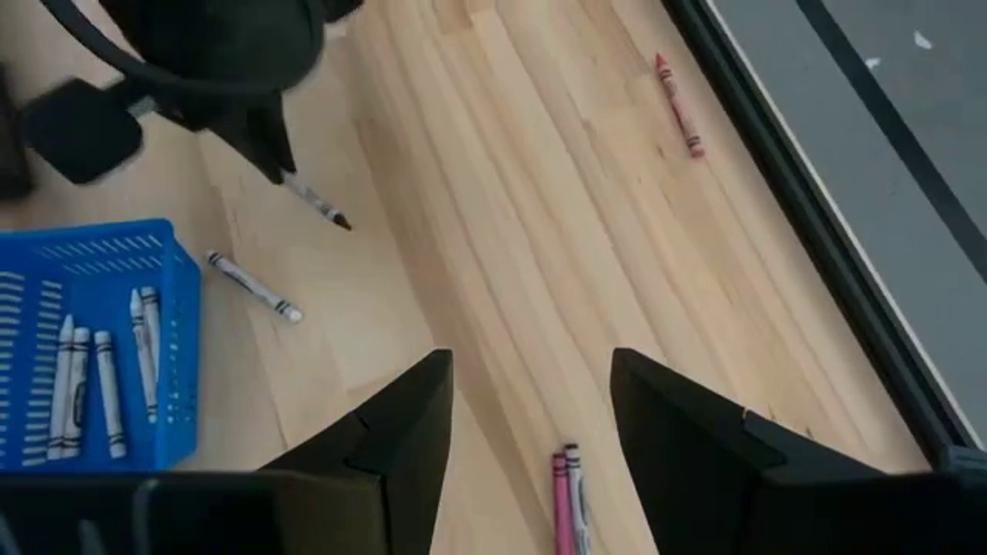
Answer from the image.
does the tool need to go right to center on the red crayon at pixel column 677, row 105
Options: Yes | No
Yes
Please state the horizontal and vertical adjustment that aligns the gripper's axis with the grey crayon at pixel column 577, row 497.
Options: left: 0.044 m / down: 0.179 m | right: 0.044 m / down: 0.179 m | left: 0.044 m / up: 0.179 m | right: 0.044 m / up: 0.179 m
right: 0.044 m / down: 0.179 m
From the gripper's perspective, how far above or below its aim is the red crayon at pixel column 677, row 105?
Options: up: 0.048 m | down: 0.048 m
up: 0.048 m
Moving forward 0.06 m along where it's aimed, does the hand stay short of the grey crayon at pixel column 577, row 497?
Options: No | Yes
Yes
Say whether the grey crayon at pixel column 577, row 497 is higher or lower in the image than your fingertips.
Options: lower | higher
lower
